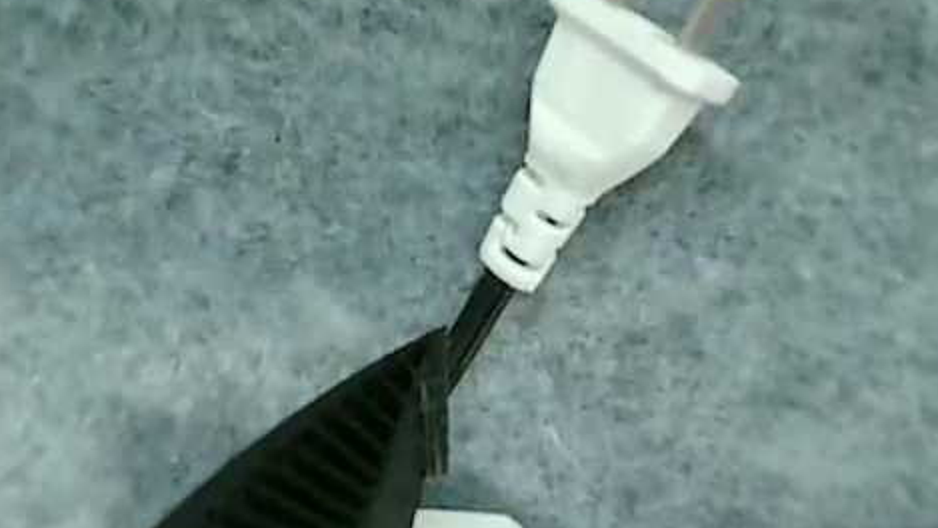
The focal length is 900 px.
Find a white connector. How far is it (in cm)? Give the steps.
Position in the image: (621, 87)
Edge pixels: (552, 35), (666, 151)
Apparent size = sqrt((666 - 552)^2 + (151 - 35)^2) = 163 px
Actual size: about 2.0 cm
Depth = focal length * actual size / apparent size = 900 * 2.0 / 163 = 11.0 cm
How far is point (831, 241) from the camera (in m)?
0.127
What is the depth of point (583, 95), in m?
0.111
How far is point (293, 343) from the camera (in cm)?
13.3
